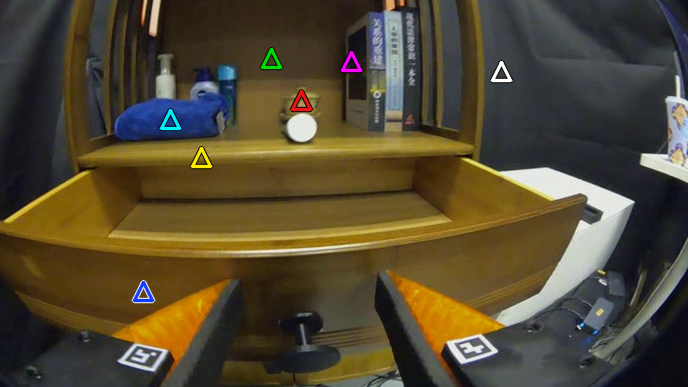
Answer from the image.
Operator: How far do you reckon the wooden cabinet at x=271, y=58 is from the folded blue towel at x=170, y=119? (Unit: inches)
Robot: About 13.3 inches.
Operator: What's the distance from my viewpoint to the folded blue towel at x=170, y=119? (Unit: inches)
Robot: 14.8 inches or so.
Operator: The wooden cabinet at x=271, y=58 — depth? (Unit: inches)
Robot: Roughly 23.5 inches.
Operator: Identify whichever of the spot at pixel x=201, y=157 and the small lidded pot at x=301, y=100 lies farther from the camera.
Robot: The small lidded pot at x=301, y=100 is the more distant one.
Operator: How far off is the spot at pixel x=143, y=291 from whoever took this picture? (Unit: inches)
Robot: Around 5.3 inches.
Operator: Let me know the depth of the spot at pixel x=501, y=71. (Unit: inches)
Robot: 37.4 inches.
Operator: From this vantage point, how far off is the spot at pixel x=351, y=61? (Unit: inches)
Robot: The camera is 22.2 inches from the spot at pixel x=351, y=61.
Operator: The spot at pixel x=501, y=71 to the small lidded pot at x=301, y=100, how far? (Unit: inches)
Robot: They're about 35.2 inches apart.
